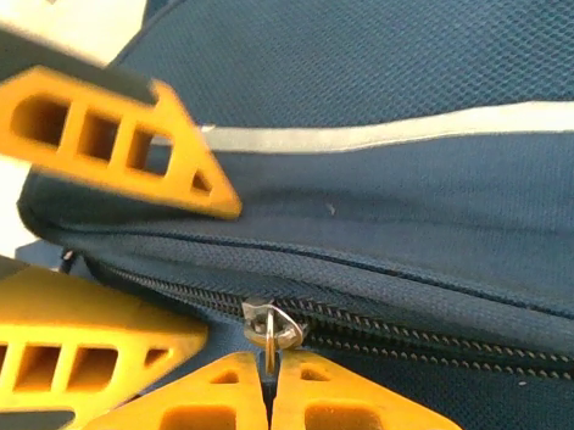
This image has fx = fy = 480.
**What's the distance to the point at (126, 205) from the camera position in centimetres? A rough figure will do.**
About 13 centimetres.

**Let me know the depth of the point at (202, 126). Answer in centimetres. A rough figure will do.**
About 15 centimetres.

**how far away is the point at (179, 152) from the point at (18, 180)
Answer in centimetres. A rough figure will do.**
About 33 centimetres.

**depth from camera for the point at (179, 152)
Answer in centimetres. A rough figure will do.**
About 11 centimetres.

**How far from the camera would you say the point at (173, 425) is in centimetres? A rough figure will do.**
About 7 centimetres.

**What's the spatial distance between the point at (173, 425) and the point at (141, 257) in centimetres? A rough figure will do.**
About 6 centimetres.

